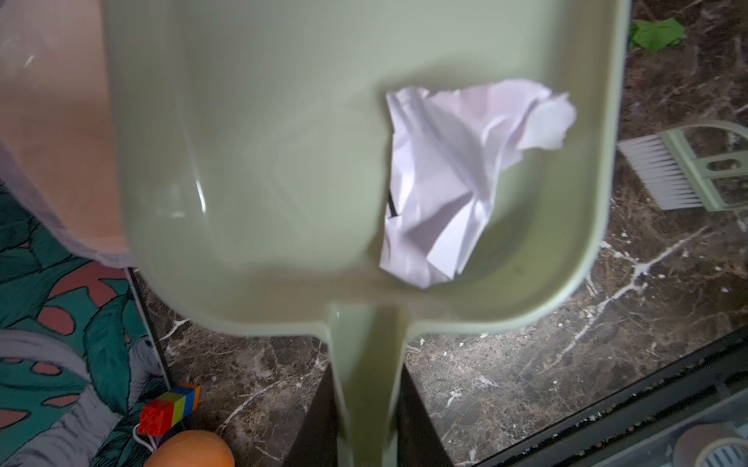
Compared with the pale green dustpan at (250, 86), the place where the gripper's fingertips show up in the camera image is lower.
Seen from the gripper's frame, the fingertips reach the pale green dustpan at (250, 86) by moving 3.7 centimeters to the left, 8.7 centimeters up and 3.6 centimeters forward.
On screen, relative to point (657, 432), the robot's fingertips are higher.
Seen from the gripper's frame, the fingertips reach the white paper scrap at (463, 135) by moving 3.0 centimeters to the right, 7.5 centimeters up and 1.9 centimeters forward.
